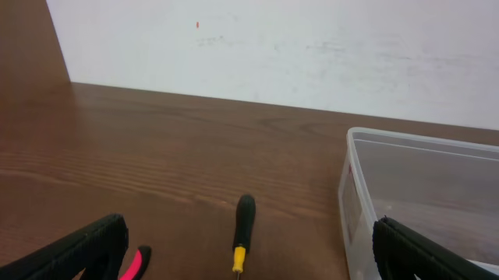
- Compared with the jaws, is the container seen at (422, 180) on the left or the right?
- right
- I want to know the distance between the gripper fingertips and the black-and-yellow screwdriver.
- about 23.1 cm
- Determine if the end effector, advanced 9 cm along its pointing direction, would still be short of the container.
- yes
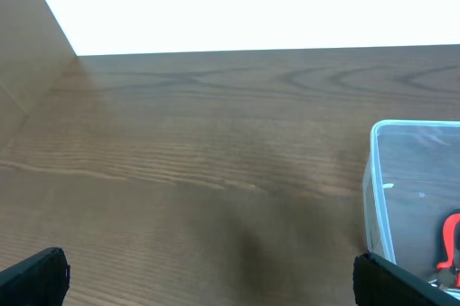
- Compared with the jaws, is the container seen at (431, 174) on the left or the right?
- right
- Determine if the end effector, advanced 50 cm along its pointing direction, would still be short of the container.
- no
